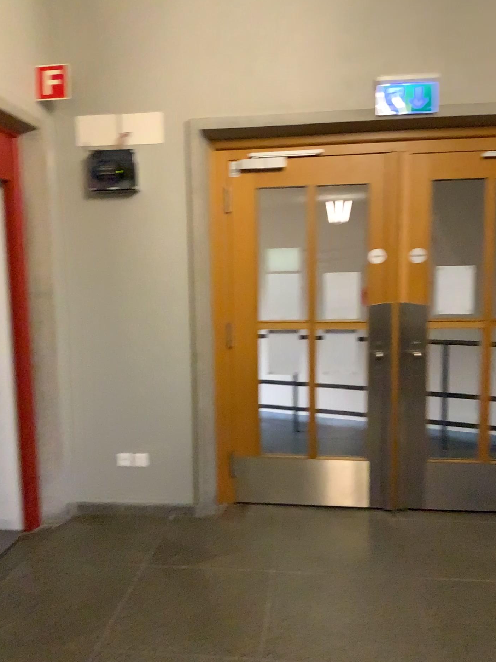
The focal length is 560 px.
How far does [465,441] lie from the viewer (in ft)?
15.7

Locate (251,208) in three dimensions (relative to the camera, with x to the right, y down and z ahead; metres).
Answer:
(0.02, -0.78, 3.57)

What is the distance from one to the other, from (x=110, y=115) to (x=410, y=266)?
6.79ft

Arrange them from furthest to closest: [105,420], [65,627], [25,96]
[105,420]
[25,96]
[65,627]

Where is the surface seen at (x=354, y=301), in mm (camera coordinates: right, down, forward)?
(673, -189, 3570)

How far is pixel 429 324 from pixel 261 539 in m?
1.65

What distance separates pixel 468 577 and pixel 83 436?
94.3 inches

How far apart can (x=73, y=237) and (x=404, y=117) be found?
212 centimetres

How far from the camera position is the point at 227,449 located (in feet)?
12.3

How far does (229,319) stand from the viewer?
366cm

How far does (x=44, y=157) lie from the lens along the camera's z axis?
347cm

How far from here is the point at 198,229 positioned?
351cm

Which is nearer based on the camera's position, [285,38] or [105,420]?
[285,38]

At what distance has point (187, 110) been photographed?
3.39 metres

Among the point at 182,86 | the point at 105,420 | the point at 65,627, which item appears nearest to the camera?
the point at 65,627

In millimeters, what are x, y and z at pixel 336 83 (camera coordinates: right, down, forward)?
(513, -1441, 3273)

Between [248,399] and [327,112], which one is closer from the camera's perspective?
[327,112]

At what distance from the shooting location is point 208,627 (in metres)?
2.48

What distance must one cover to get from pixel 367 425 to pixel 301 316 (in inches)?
32.3

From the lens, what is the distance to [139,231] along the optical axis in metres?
3.51

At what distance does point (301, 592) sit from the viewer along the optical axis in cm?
272

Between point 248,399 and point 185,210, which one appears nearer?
point 185,210

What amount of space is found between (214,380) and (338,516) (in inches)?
45.7
